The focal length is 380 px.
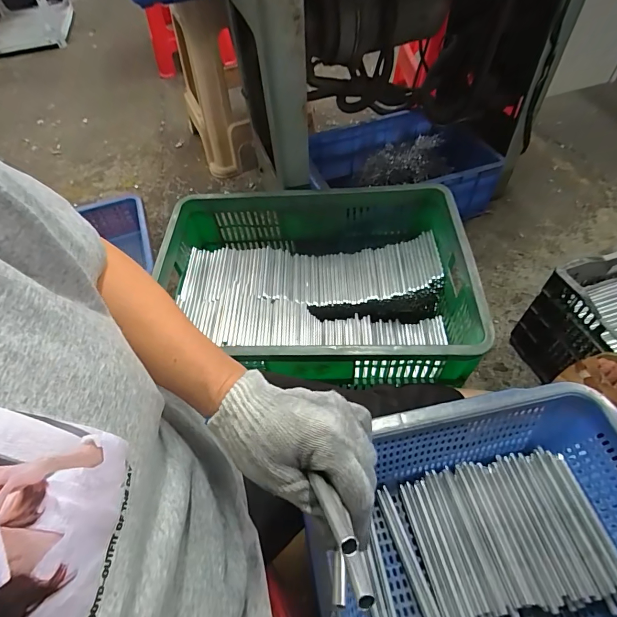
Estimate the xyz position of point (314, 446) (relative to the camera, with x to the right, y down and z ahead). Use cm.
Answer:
(0.4, 9.0, 24.8)

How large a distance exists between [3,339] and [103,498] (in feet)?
0.265

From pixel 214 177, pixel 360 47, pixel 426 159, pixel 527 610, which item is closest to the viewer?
pixel 527 610

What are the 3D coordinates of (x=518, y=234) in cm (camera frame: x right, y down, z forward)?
(60.5, -21.3, 109.8)

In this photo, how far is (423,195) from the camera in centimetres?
85.8

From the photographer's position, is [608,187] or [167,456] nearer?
[167,456]

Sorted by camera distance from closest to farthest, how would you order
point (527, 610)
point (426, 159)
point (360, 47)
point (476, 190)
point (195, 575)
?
point (195, 575) → point (527, 610) → point (360, 47) → point (476, 190) → point (426, 159)

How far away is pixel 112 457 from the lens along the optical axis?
17.8 cm

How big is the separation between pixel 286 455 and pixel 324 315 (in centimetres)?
62.2

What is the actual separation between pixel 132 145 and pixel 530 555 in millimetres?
1812

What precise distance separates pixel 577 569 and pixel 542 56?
100.4 cm

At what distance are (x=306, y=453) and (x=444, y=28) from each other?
1219mm

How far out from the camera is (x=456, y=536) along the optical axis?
44.4 cm

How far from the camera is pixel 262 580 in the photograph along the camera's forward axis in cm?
31.7

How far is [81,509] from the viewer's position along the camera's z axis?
0.155 metres

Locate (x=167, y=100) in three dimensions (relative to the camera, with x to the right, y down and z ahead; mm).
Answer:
(-633, -934, 1715)

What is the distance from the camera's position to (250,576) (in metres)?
0.318

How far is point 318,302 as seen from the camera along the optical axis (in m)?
0.867

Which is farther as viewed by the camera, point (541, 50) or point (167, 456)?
point (541, 50)

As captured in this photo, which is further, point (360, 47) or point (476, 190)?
point (476, 190)

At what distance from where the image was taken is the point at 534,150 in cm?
128.4

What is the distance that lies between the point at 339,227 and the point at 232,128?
0.577 meters

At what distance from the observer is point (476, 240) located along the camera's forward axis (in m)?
1.090
